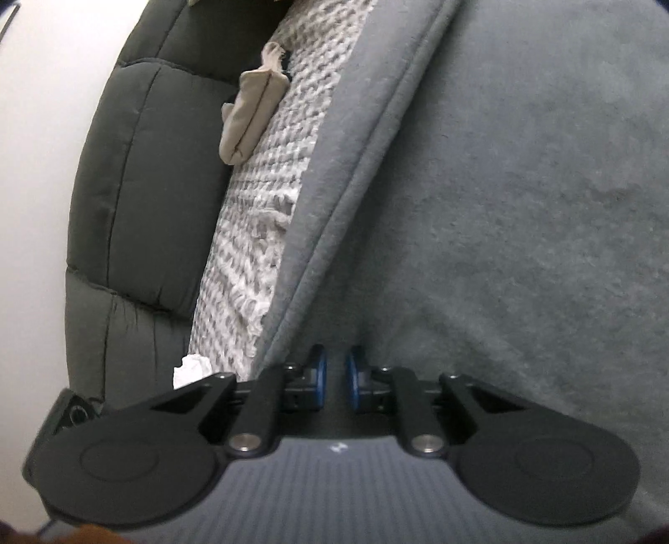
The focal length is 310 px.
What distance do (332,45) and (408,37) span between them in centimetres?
27.2

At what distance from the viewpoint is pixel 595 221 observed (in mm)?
72

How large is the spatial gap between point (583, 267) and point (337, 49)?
0.35 metres

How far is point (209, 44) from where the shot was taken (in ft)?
1.77

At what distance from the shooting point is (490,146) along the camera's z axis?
10.4 cm

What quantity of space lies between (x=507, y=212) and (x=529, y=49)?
0.08m

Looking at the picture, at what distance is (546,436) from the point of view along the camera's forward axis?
0.05 meters

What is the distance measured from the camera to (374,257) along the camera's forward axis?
0.485ft

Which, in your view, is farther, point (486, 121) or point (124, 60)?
point (124, 60)

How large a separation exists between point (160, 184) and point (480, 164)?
705mm

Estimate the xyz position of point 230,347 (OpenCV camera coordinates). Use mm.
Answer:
(-145, 92, 398)

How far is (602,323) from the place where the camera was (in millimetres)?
68

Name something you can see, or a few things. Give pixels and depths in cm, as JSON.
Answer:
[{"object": "shirt cloth", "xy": [523, 188], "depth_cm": 9.4}]

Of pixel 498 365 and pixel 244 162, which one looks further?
pixel 244 162

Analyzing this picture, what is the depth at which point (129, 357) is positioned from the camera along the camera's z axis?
2.317 feet

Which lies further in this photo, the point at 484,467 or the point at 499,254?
the point at 499,254

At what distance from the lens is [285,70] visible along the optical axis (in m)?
0.44

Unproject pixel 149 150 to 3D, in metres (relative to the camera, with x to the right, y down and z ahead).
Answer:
(-0.437, -0.299, 0.583)
